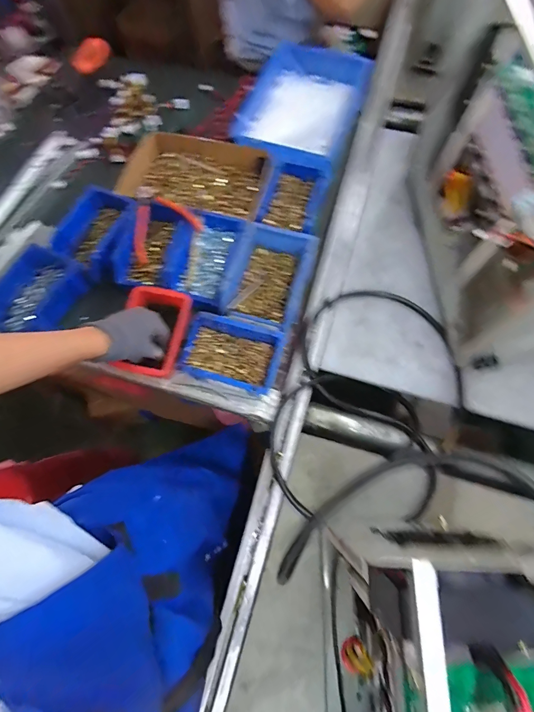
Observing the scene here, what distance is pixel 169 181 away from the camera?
2.387ft

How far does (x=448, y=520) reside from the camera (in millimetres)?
536

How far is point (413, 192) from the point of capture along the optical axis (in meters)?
0.736

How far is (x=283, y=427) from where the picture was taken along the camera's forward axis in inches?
23.97

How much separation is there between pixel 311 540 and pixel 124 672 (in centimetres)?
31.4

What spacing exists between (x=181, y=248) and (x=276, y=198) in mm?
212

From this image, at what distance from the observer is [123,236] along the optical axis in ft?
2.083

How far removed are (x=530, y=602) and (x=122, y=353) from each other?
0.517 m

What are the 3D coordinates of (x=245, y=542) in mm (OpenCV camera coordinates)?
(-33, 287, 558)

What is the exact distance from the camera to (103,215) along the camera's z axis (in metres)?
0.698

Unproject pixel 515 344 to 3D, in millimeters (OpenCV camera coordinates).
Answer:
(373, -18, 545)

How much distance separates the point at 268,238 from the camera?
25.08 inches

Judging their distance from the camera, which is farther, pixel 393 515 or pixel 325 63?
pixel 325 63

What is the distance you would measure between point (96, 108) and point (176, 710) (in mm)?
1067

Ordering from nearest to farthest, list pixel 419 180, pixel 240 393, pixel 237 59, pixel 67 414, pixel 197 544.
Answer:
pixel 197 544 < pixel 240 393 < pixel 419 180 < pixel 237 59 < pixel 67 414

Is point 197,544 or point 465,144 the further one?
point 465,144

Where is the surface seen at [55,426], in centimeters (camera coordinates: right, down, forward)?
(-69.5, 23.2, 119.4)

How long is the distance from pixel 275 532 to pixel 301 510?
5.1 centimetres

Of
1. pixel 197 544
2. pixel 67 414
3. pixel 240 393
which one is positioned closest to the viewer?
pixel 197 544

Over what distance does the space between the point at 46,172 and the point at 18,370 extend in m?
0.557

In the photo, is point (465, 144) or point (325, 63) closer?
point (465, 144)

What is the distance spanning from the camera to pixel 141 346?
537 millimetres

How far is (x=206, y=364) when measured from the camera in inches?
23.17
